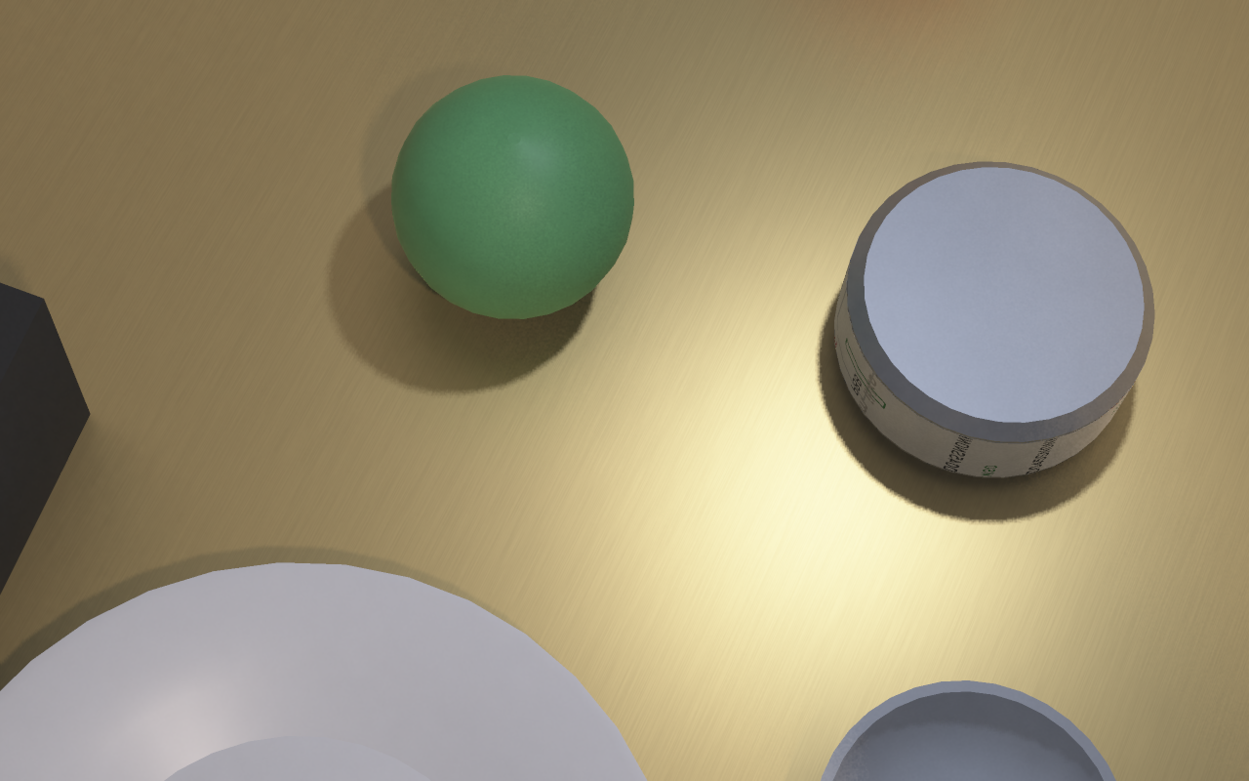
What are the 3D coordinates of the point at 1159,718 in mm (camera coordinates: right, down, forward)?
(144, 88, 642)

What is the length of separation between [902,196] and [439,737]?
7.67 inches

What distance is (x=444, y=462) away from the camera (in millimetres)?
660

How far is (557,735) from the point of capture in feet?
2.018

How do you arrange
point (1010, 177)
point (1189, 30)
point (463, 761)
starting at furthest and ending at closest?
1. point (1189, 30)
2. point (1010, 177)
3. point (463, 761)

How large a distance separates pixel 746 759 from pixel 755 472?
82 mm

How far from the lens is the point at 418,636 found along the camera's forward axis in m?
0.624

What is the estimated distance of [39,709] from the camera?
2.000 ft

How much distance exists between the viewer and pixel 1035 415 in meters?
0.636

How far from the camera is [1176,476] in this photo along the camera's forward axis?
0.670m

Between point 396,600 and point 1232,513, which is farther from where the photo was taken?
point 1232,513

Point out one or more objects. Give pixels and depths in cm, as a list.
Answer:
- can [992, 319]: 64.7 cm

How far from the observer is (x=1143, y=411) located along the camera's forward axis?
2.221ft

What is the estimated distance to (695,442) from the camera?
66.6 centimetres

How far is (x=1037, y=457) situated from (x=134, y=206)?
266mm

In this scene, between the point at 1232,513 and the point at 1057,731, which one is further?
the point at 1232,513

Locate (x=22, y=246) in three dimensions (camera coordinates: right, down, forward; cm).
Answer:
(-17.1, -4.1, 67.9)

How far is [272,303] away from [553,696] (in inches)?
5.69
